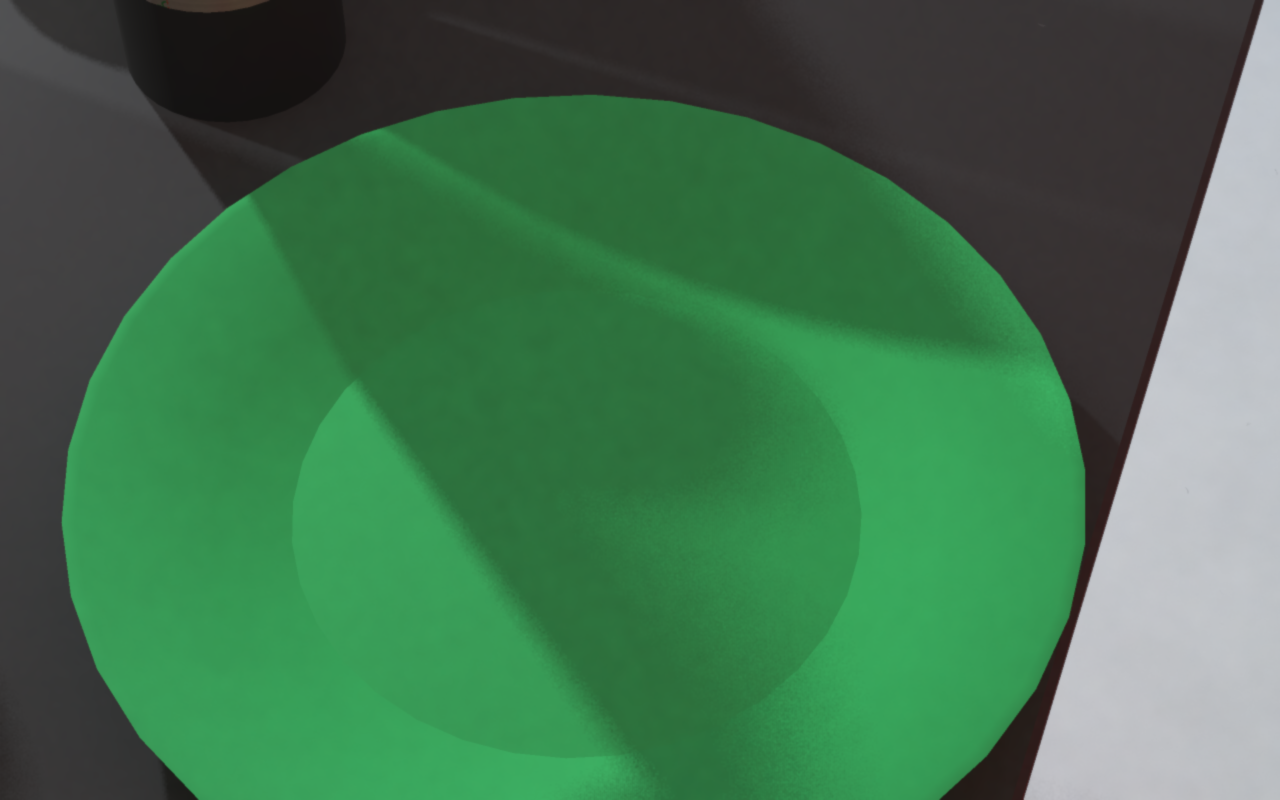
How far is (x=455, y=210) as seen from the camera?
0.63 meters

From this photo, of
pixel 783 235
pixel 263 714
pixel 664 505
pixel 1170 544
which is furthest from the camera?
pixel 1170 544

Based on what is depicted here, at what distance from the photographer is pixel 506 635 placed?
560 mm

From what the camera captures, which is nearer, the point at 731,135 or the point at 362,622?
the point at 362,622

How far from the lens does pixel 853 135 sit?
2.167ft

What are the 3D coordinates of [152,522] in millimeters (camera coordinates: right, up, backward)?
(-110, -28, -564)

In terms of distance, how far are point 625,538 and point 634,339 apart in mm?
59

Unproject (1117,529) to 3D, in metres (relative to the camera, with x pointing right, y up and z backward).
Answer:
(0.253, -0.069, -1.319)

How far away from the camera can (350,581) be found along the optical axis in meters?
0.57

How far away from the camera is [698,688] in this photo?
552 mm

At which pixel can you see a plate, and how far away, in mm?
(574, 475), 587 mm

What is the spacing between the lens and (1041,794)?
1.22 m

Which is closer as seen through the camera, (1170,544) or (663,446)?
(663,446)

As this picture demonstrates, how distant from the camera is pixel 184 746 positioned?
1.713ft

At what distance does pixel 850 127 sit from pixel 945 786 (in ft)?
0.69

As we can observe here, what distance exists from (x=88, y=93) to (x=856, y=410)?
0.23 meters

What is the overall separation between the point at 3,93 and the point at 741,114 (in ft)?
0.65

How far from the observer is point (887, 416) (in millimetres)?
594
